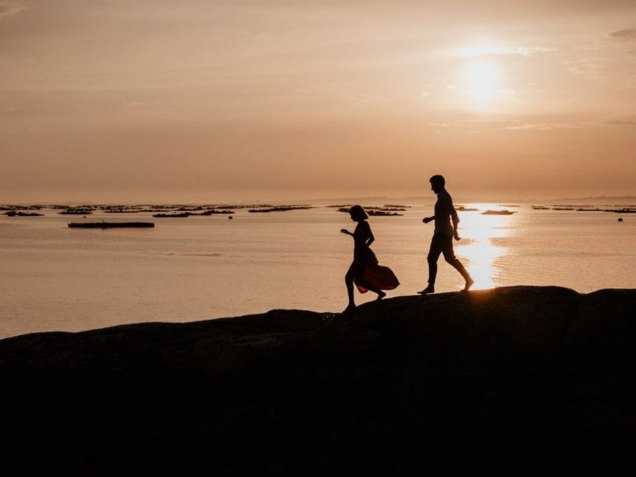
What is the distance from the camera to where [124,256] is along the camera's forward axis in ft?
223

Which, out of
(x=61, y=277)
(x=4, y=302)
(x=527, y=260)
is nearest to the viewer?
(x=4, y=302)

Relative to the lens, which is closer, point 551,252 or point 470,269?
point 470,269

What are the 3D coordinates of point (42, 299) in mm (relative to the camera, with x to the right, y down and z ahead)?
(-15560, 3408, 41669)

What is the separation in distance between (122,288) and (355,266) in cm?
3200

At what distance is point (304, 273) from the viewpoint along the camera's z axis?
2103 inches

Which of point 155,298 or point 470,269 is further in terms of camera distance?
point 470,269

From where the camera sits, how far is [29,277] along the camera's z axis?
51.4m

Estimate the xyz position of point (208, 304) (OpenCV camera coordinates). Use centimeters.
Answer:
(-585, 349, 3893)

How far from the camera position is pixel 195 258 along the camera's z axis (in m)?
65.8

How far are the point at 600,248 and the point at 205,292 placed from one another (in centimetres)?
4813

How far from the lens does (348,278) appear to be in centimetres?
1616

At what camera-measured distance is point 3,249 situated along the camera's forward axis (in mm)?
77860

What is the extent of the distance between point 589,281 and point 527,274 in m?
4.99

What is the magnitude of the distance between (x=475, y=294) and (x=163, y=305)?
26.8 meters

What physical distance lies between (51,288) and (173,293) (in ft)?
28.1

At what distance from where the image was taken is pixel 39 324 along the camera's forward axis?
34.0 m

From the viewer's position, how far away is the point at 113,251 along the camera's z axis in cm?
7399

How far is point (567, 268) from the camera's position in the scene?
5435 cm

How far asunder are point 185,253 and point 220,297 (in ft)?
98.3

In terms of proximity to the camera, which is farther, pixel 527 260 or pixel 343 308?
pixel 527 260

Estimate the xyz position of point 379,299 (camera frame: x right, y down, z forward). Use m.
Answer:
(1.32, 1.31, 15.39)

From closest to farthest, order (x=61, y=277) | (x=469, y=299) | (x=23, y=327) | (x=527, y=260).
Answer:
1. (x=469, y=299)
2. (x=23, y=327)
3. (x=61, y=277)
4. (x=527, y=260)
